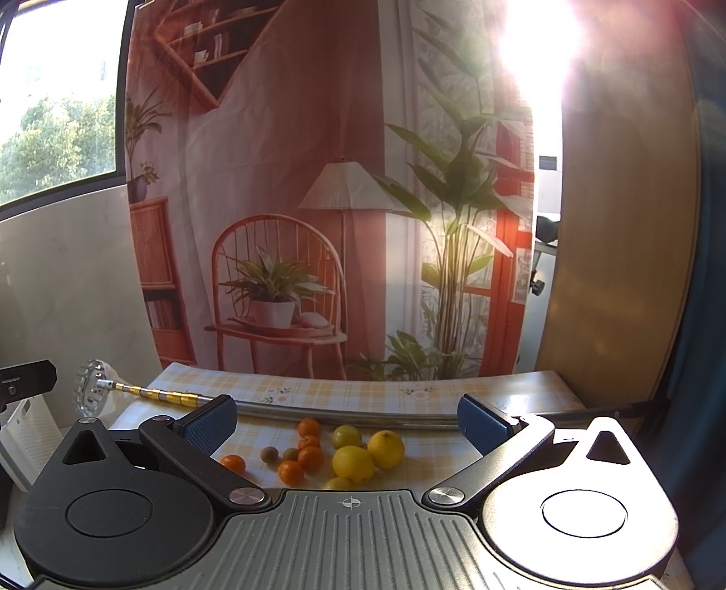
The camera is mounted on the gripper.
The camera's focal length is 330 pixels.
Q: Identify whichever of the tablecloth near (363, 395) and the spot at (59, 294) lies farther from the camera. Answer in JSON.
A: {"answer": "spot at (59, 294)"}
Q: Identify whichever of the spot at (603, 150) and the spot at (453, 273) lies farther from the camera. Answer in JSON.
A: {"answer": "spot at (453, 273)"}
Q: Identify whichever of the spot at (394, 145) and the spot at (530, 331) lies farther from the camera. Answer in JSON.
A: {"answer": "spot at (530, 331)"}
